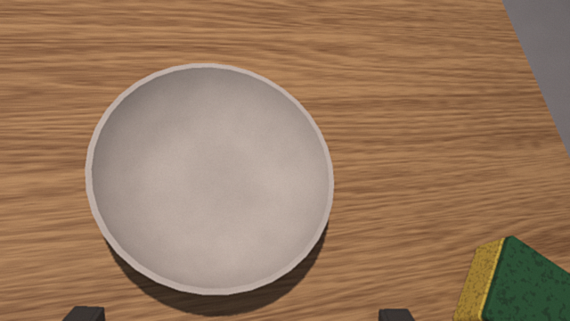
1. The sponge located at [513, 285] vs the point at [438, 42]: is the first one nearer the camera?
Yes.
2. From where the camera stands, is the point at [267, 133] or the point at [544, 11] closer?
The point at [267, 133].
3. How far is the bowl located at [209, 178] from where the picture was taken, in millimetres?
Approximately 266 mm.
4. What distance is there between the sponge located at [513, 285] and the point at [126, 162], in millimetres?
Approximately 235 mm.
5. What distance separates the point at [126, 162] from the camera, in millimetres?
Approximately 248 mm.
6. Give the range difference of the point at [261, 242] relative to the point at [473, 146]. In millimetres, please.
Approximately -83 mm.
